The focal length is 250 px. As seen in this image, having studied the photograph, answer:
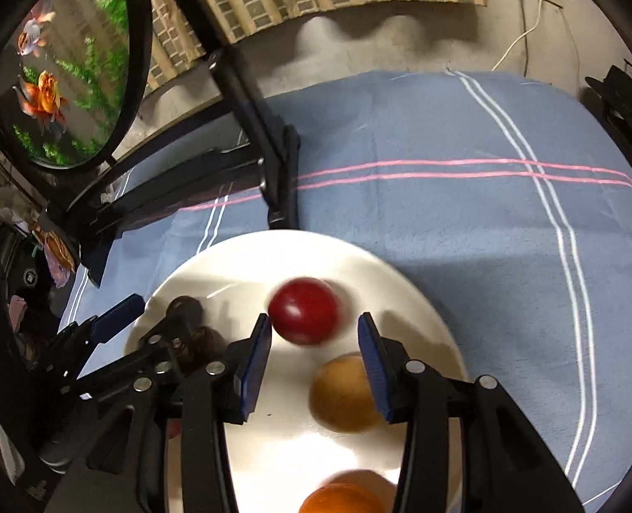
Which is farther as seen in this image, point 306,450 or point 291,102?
point 291,102

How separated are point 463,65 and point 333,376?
2.967 ft

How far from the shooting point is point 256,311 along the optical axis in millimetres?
165

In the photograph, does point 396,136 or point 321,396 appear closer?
point 321,396

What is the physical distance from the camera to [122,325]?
0.144 m

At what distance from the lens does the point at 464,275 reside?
0.442 ft

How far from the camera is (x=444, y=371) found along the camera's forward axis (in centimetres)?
9.8

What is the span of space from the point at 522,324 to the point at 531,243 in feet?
0.181

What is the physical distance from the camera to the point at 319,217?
0.637 ft

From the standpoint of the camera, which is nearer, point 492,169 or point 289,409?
point 289,409

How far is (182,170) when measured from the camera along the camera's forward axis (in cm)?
21.6

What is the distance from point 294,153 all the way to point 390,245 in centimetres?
13.3

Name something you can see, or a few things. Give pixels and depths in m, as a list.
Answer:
- white plate (421,300): 0.116 m

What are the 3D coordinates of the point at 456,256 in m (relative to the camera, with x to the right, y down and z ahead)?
(0.089, 0.000, 0.141)

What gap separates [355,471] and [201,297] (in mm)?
164

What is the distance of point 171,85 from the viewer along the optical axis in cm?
65.7

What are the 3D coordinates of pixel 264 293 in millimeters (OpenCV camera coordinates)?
(-34, 25, 166)

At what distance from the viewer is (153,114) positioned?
0.760 m
